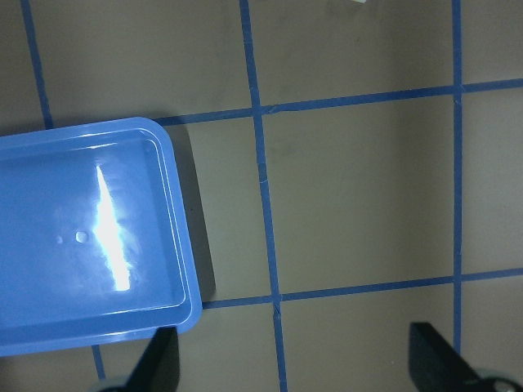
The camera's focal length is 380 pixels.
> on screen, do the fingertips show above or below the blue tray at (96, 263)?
below
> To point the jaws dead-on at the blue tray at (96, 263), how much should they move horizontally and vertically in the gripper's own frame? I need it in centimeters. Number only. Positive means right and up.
[-22, -6]
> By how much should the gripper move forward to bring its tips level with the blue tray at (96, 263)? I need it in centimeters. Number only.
31
